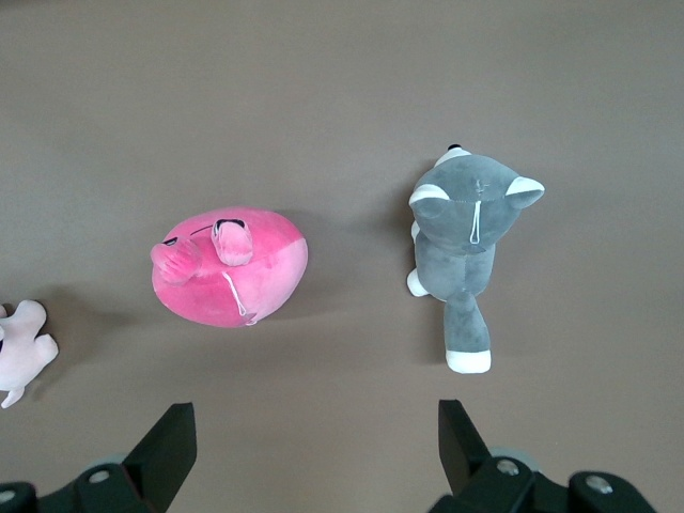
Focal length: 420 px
Which way is the pink toy near (x=229, y=266) from the gripper, left or right? Use a full sentence. Answer: Relative to the end effector, the pink toy near (x=229, y=266) falls on the left.
Right or left: which way to slide the gripper toward the husky plush near (x=466, y=202)? Use a full sentence. Answer: Compared with the jaws, the husky plush near (x=466, y=202) is off to the right.
In the end effector frame, what up/down move lines me up with the husky plush near (x=466, y=202)? Use a full sentence. Answer: To line the gripper up with the husky plush near (x=466, y=202) in its own frame, it must move 8.6 cm up.
